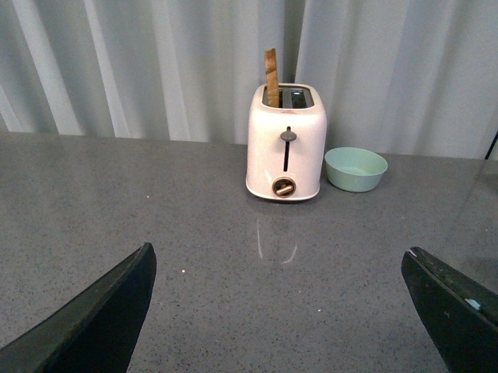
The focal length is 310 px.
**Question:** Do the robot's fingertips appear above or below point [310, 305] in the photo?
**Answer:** above

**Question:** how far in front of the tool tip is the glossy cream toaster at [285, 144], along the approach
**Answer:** 37.3 cm

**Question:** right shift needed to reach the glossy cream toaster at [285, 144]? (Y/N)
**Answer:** Y

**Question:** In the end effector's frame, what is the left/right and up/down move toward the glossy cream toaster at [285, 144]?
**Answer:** right by 4.9 cm and down by 10.9 cm

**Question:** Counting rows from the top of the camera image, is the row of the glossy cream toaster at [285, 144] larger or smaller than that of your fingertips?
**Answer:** smaller

